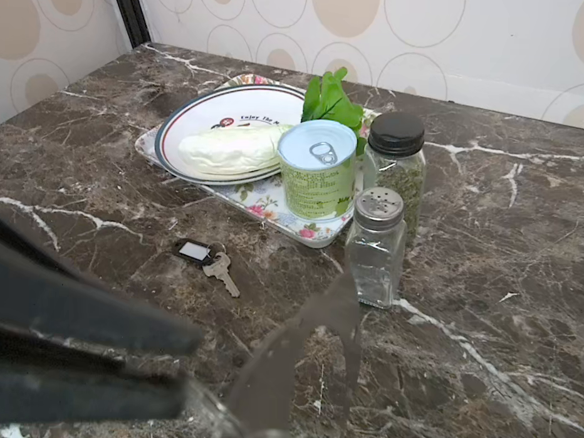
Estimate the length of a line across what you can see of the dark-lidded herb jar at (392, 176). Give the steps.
Real size: about 5.0 cm
Edge pixels: (362, 172), (424, 181)
Apparent size = sqrt((424 - 362)^2 + (181 - 172)^2) = 63 px
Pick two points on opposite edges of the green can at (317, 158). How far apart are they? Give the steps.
Real size: about 9.1 cm
Edge pixels: (317, 120), (317, 219)
Apparent size = 219 - 120 = 99 px
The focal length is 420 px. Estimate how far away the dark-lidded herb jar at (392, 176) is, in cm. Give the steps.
Distance from the camera = focal length * real size / apparent size = 420 * 5.0 / 63 = 33.3 cm
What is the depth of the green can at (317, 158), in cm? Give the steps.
Distance from the camera = focal length * real size / apparent size = 420 * 9.1 / 99 = 38.6 cm
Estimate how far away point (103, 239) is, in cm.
43.0
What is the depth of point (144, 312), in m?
0.08
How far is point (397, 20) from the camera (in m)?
0.57
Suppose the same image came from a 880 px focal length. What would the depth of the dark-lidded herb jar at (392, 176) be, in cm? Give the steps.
Distance from the camera = focal length * real size / apparent size = 880 * 5.0 / 63 = 69.8 cm
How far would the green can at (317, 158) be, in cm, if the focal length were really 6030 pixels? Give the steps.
Distance from the camera = focal length * real size / apparent size = 6030 * 9.1 / 99 = 554.3 cm
